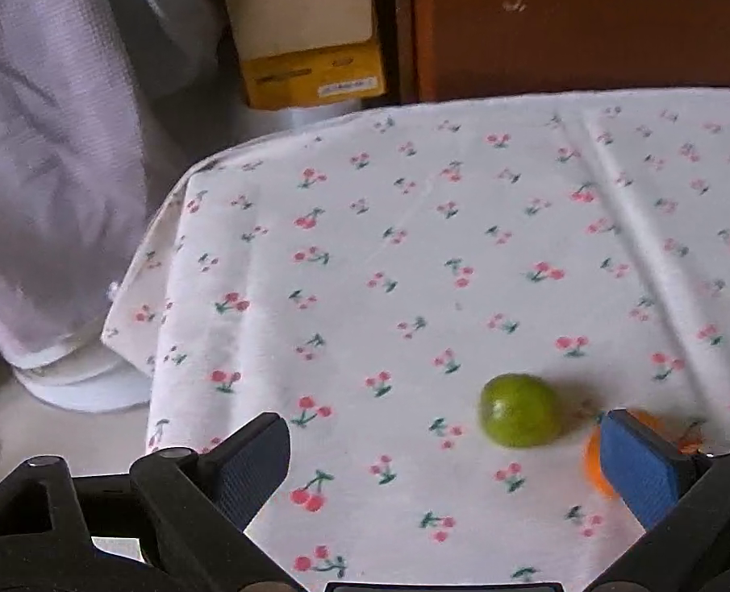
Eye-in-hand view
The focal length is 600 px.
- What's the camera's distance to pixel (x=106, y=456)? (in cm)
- Close to 60.2 cm.
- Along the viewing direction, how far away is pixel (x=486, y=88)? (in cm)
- Pixel (x=486, y=88) sits about 38.0 cm away.
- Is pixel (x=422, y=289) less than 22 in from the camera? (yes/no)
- Yes.
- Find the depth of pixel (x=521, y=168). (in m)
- The depth is 0.330 m.
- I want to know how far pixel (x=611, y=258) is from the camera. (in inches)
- It's 11.0 in away.
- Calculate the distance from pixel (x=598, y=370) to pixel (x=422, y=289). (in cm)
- Close to 8.9 cm.
